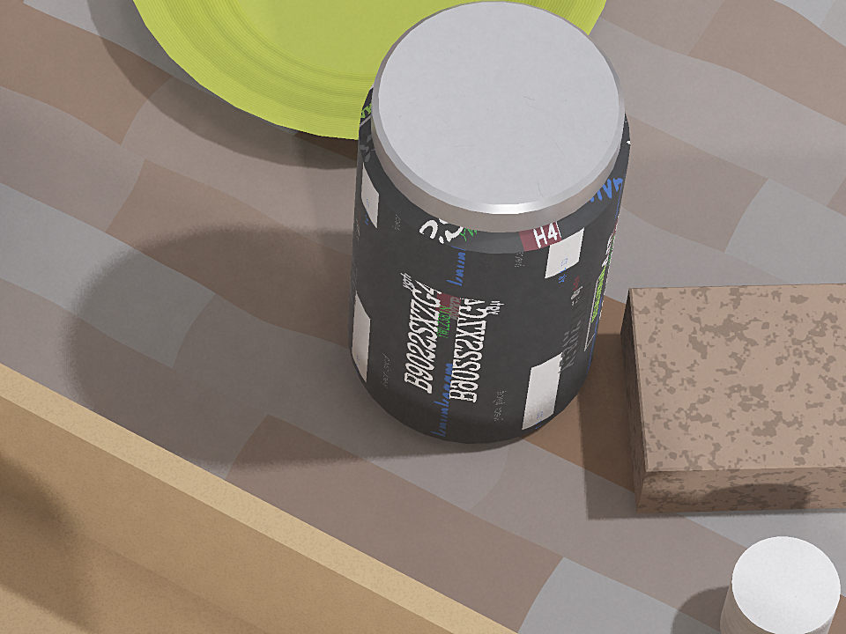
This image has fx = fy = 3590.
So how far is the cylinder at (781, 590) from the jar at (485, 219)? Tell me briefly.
The cylinder at (781, 590) and the jar at (485, 219) are 17 cm apart.
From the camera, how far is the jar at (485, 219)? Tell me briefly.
From the viewpoint of this photo, the jar at (485, 219) is 109 cm away.
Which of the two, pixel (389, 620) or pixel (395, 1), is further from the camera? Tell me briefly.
Checking pixel (389, 620) against pixel (395, 1), the farther from the camera turns out to be pixel (395, 1).
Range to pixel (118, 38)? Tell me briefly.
Looking through the camera, pixel (118, 38) is about 129 cm away.
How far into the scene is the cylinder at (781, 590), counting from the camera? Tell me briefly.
In camera coordinates, the cylinder at (781, 590) has a depth of 116 cm.
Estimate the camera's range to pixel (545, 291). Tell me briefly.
The distance from the camera to pixel (545, 291) is 113 cm.
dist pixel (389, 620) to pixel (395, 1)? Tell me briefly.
The Euclidean distance from pixel (389, 620) to pixel (395, 1) measures 28 cm.
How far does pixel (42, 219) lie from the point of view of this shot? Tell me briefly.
In camera coordinates, pixel (42, 219) has a depth of 125 cm.
